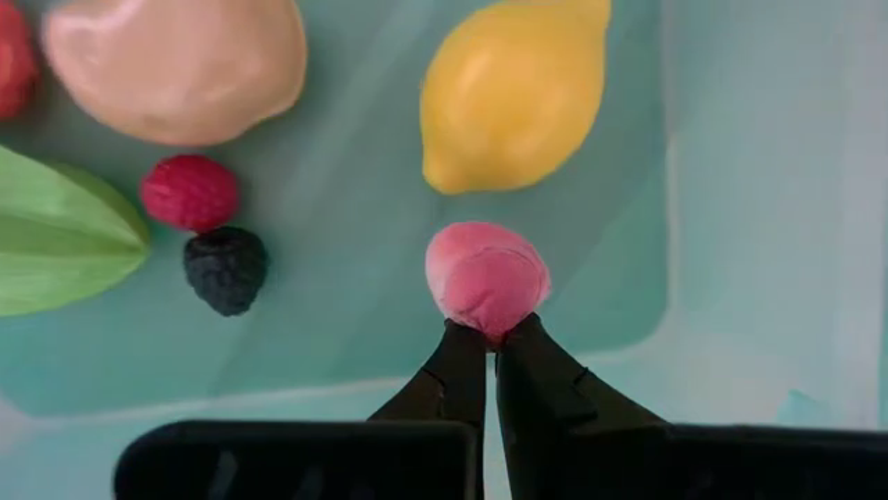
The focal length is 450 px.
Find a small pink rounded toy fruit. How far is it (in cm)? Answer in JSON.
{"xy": [484, 275], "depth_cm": 9.3}
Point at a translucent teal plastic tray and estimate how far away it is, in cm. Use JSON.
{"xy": [751, 181], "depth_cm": 14.2}
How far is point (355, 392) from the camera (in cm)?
15.5
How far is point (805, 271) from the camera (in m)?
0.140
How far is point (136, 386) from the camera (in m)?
0.153
